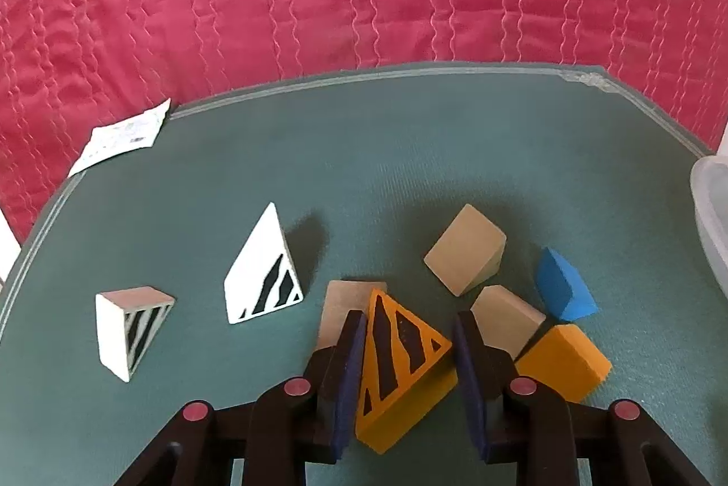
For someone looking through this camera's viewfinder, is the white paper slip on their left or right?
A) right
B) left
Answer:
B
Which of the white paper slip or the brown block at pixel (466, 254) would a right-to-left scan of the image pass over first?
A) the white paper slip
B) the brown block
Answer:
B
